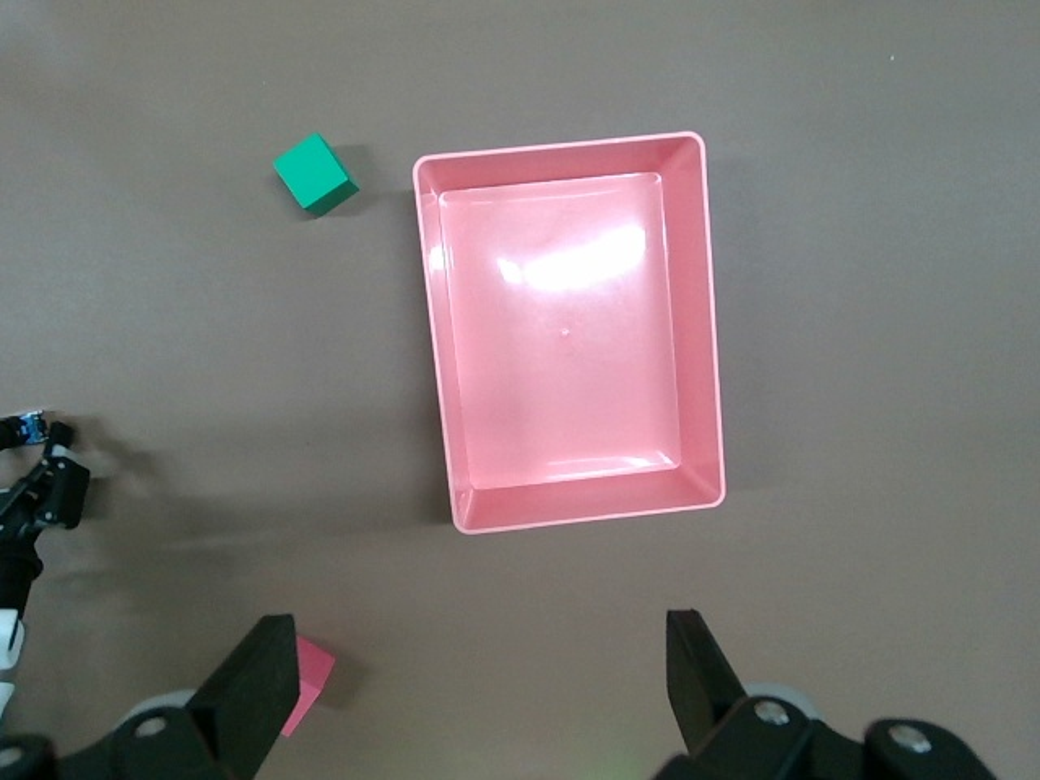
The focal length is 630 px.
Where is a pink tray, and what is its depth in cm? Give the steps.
Location: (571, 150)
Edge pixels: (557, 145), (591, 520)
Size in the image = sqrt((591 - 557)^2 + (520 - 145)^2) = 377 px
Actual size ≈ 32.8 cm
Distance from the camera = focal length * actual size / size in the image = 630 * 32.8 / 377 = 54.8 cm
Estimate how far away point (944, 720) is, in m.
0.699
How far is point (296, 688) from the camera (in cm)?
15.1
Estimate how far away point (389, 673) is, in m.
0.670
